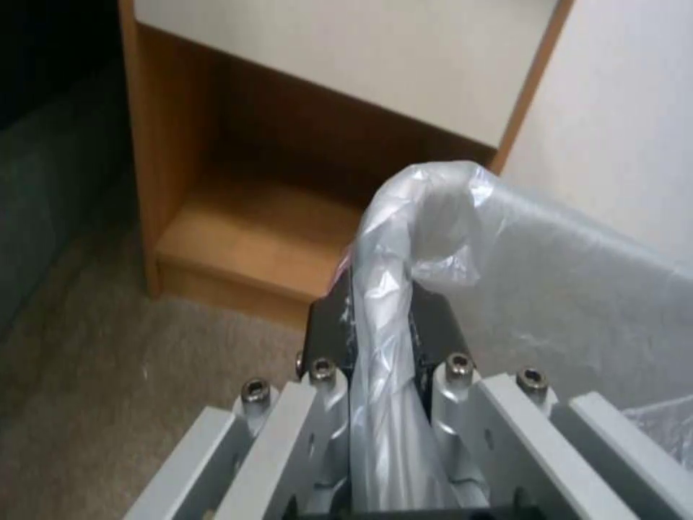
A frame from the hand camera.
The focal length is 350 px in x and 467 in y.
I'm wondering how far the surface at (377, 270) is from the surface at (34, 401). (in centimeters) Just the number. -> 45.5
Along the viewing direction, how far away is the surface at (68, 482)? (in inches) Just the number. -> 14.0
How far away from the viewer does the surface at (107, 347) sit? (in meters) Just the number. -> 0.442
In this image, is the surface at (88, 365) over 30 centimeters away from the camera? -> Yep.
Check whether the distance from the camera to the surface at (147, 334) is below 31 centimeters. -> Nope.
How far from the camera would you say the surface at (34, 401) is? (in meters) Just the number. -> 0.385
